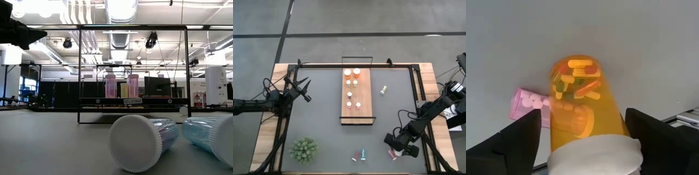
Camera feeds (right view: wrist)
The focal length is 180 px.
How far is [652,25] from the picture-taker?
113mm

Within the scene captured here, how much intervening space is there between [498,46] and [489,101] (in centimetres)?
5.1

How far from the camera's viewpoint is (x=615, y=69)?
0.134m

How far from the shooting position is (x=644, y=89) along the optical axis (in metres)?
0.157

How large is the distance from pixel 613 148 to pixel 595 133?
11 mm

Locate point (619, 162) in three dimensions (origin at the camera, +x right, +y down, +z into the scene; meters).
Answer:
(0.015, 0.031, 0.075)

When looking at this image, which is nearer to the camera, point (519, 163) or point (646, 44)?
point (519, 163)

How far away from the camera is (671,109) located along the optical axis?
188mm

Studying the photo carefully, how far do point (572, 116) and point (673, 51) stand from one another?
93 mm

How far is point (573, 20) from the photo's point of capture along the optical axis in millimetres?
100

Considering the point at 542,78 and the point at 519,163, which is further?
the point at 542,78

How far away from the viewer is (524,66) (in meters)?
0.115

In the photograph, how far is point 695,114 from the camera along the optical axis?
7.55 inches

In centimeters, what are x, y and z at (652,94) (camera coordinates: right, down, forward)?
(6.2, 0.6, 16.4)

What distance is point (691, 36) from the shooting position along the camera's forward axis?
126 millimetres

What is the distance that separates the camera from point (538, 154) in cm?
20.8

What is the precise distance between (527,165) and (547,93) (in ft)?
0.214

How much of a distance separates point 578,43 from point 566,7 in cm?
2.3

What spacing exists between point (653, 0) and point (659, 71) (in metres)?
0.059

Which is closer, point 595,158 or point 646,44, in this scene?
point 595,158

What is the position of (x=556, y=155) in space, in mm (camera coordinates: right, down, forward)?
(-11, 29, 73)

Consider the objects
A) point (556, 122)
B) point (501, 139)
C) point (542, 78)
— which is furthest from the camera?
point (542, 78)

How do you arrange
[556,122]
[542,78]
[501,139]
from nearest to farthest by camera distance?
[501,139] < [556,122] < [542,78]
